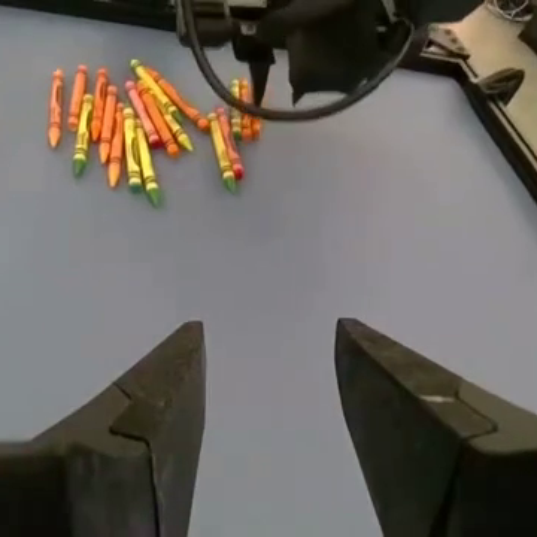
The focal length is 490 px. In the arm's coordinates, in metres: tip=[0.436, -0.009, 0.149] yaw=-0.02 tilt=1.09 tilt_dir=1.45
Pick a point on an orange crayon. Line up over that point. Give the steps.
Orange crayon: pixel (82, 67)
Spot straight below the gripper: (178, 519)
Gap right in the image ≈ -0.107 m
Gap up in the image ≈ 0.336 m
Image right, in the arm's axes = (cos(yaw), sin(yaw)) = (cos(-0.02), sin(-0.02)) = (1.000, -0.020)
Image up, in the arm's axes = (-sin(yaw), cos(yaw)) = (0.020, 1.000)
Move = gap right * image right + gap up * image up = -0.107 * (1.000, -0.020) + 0.336 * (0.020, 1.000) = (-0.100, 0.338) m
Goal = tip + move = (0.436, -0.009) + (-0.100, 0.338) = (0.336, 0.329) m
Length of the move = sqrt((-0.100)^2 + 0.338^2) = 0.352 m
Lined up before moving (within 0.02 m)? 0.352 >= 0.02, so no
